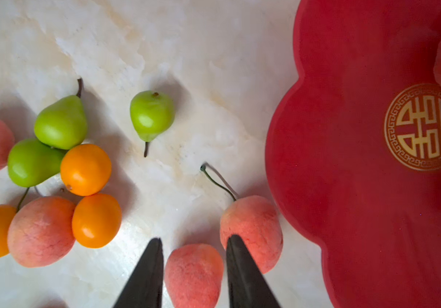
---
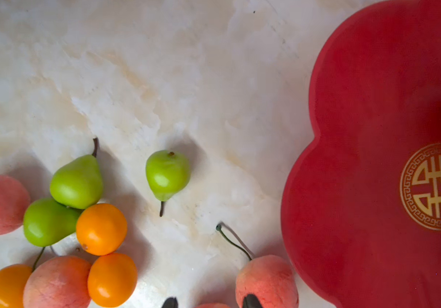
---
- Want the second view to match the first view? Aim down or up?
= down
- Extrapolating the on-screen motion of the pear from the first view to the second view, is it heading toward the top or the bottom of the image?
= the bottom
